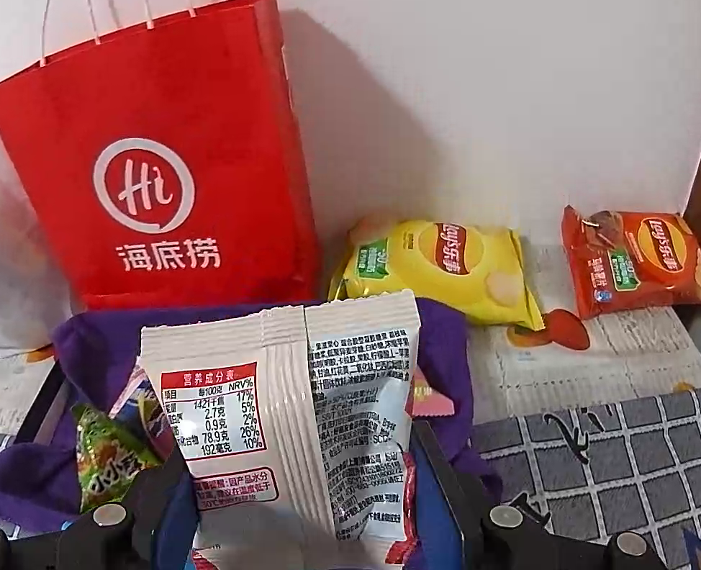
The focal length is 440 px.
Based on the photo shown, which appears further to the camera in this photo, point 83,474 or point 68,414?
point 68,414

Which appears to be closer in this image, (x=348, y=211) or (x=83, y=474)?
(x=83, y=474)

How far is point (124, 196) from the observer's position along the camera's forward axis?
30.9cm

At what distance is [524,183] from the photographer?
426 millimetres

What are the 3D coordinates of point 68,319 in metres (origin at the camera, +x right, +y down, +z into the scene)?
(-0.267, 0.030, 0.361)

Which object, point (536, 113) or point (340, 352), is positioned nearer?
point (340, 352)

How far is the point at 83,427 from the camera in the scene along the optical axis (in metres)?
0.244

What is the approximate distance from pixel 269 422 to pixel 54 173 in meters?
0.316

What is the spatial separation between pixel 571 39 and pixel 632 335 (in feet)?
0.923

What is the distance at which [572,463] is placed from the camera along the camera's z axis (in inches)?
10.45

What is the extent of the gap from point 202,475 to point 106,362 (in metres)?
0.332

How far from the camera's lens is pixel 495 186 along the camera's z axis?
0.429 m

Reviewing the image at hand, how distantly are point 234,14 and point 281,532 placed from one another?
259mm

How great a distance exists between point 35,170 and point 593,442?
47.8cm

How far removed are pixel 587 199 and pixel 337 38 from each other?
1.014 ft

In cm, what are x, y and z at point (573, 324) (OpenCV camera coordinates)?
(21.3, 3.4, 38.2)

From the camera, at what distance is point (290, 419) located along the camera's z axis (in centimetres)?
9.0

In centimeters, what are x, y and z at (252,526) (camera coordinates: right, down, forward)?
(-2.3, 5.9, 9.5)

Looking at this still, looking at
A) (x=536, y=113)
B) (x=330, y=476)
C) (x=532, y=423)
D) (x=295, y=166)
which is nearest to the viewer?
(x=330, y=476)

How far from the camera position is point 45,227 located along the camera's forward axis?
32.1 cm

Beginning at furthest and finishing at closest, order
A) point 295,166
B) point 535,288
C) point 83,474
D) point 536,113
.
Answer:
point 535,288
point 536,113
point 295,166
point 83,474

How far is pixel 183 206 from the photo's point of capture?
0.315 m

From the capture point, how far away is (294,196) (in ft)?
1.077
